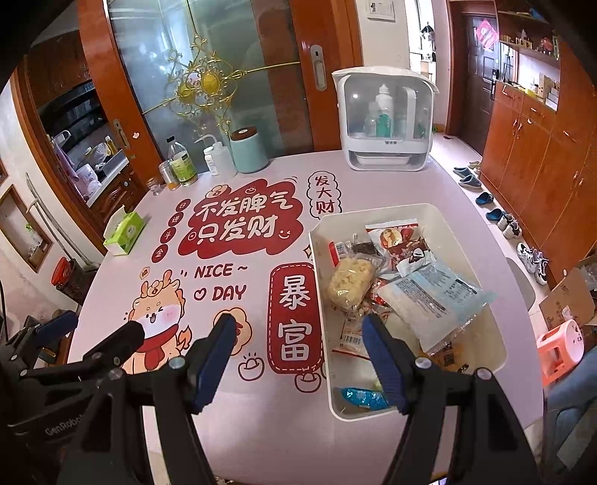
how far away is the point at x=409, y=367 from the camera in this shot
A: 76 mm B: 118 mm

A

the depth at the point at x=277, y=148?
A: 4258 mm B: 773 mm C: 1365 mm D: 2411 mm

B

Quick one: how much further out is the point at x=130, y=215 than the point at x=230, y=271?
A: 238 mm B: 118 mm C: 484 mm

B

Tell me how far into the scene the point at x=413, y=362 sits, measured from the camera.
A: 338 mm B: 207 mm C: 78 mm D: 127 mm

C

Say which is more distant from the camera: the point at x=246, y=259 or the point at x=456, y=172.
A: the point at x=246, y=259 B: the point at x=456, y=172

B

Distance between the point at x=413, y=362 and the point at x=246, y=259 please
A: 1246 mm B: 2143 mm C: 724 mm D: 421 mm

D

